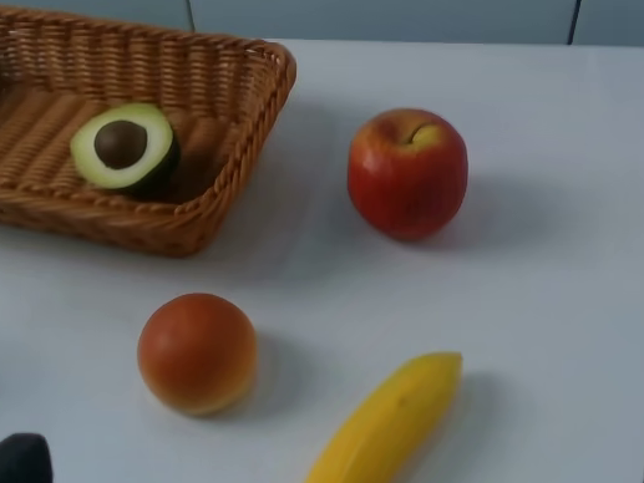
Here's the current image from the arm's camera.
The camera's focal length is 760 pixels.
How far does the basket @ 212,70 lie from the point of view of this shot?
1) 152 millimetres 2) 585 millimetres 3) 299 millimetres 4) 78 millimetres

2

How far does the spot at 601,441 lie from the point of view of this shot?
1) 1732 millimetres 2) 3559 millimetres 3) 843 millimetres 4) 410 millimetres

4

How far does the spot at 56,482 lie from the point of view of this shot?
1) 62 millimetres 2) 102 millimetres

2

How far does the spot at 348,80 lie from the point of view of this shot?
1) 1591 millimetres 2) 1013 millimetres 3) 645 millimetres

3

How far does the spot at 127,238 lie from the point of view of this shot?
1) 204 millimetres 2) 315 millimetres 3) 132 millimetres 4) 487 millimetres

4

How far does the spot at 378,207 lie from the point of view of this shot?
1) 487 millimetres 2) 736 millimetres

1

